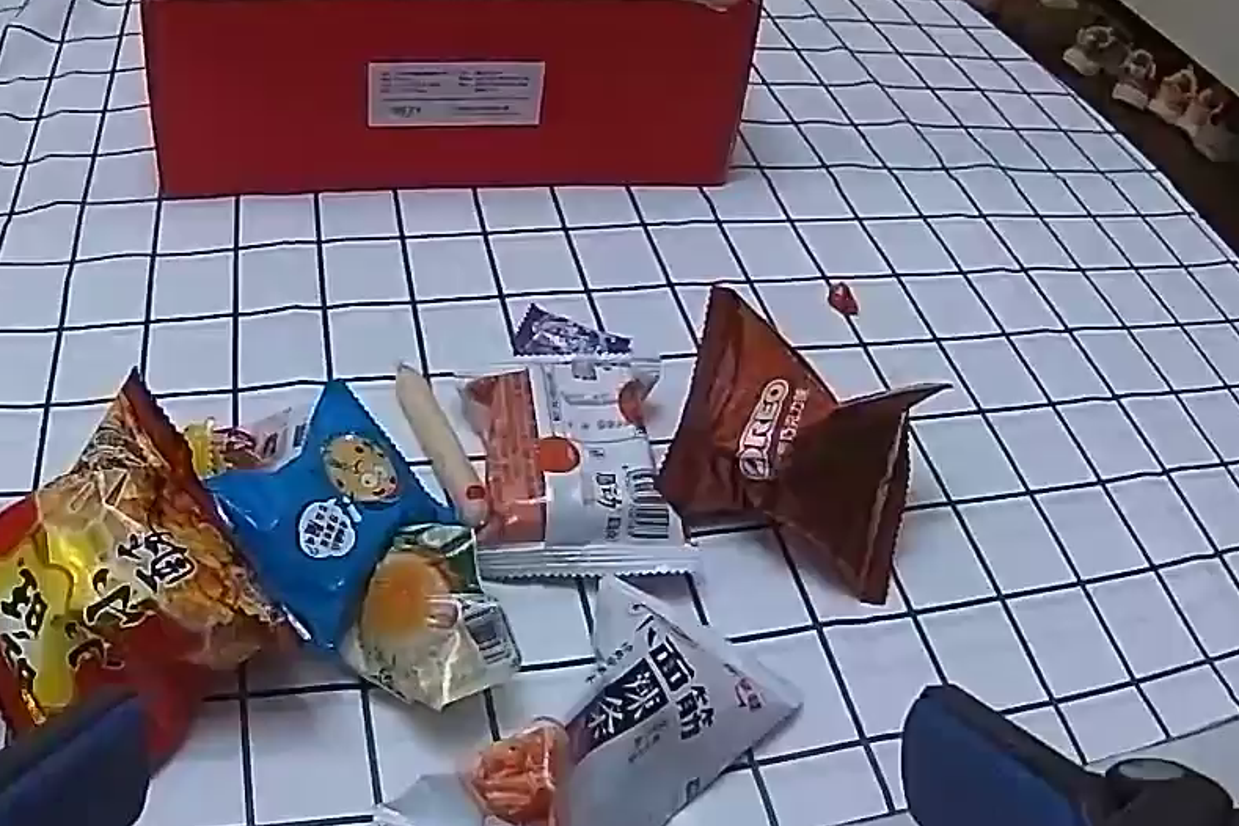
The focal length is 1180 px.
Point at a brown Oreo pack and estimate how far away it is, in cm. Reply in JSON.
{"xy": [793, 456], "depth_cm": 37.6}
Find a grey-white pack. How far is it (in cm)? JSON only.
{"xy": [621, 754], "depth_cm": 30.3}
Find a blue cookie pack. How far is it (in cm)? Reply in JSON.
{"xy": [338, 518], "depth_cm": 35.5}
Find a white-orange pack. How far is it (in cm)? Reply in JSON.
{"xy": [573, 471], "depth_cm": 38.8}
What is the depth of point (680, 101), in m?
0.531
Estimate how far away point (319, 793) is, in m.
0.327
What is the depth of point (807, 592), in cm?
39.3
